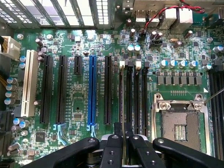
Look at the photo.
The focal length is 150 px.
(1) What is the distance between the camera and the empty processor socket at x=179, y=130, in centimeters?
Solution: around 18.7 centimeters
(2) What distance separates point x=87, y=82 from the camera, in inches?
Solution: around 7.8 inches
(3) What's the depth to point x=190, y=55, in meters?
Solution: around 0.204 meters
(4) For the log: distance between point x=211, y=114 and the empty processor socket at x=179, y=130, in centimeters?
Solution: around 5.0 centimeters
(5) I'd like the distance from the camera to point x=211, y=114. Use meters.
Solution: around 0.193 meters
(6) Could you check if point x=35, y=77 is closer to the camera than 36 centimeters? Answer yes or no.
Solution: yes
